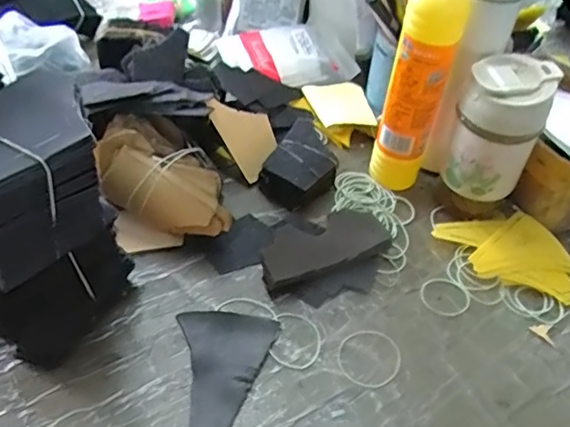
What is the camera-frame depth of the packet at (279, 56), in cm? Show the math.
Opposite edges: (226, 64), (346, 50)
True size parallel to the image plane ~ 15.9 cm
Size in the image = sqrt((346 - 226)**2 + (64 - 50)**2) = 121 px
Focal length ~ 540 px
Depth = focal length * true size / size in the image = 540 * 15.9 / 121 = 71.0 cm
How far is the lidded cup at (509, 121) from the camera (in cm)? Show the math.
Opposite edges: (520, 54), (468, 205)
True size parallel to the image plane ~ 15.5 cm
Size in the image = sqrt((520 - 468)**2 + (205 - 54)**2) = 160 px
Depth = focal length * true size / size in the image = 540 * 15.5 / 160 = 52.3 cm
